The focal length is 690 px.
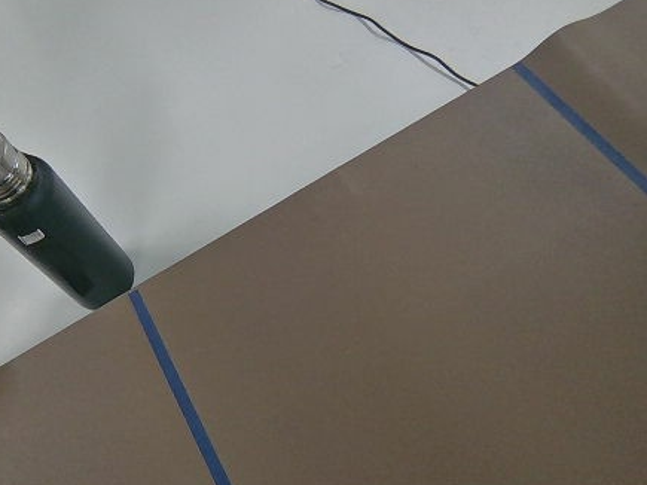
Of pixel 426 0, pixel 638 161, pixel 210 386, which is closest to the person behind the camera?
pixel 210 386

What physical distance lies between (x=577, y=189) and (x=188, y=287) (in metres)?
0.33

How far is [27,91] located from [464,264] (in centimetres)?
63.2

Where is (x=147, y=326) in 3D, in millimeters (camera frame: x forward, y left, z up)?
(575, 148, -71)

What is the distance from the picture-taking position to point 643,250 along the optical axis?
538 millimetres

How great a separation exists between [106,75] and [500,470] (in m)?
0.67

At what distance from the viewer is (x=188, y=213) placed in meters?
0.75

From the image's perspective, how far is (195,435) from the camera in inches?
20.56

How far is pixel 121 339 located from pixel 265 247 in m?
0.14

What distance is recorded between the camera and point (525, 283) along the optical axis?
0.54 m

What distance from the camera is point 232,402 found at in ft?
1.74

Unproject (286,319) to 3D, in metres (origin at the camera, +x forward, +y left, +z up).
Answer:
(0.557, 0.030, -0.062)

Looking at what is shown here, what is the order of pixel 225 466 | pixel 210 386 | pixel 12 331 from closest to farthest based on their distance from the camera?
pixel 225 466, pixel 210 386, pixel 12 331

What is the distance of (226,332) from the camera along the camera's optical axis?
0.56m

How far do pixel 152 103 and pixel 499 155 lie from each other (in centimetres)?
44.0

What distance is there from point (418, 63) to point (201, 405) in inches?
18.59

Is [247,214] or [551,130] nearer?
[551,130]

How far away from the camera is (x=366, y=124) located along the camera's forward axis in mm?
771

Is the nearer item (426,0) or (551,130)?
(551,130)

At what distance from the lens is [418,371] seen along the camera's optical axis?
0.52 meters

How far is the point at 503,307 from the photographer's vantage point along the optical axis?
1.750 ft

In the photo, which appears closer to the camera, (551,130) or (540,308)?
(540,308)

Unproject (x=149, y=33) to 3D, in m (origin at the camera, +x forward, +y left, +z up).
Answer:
(0.900, 0.226, 0.272)
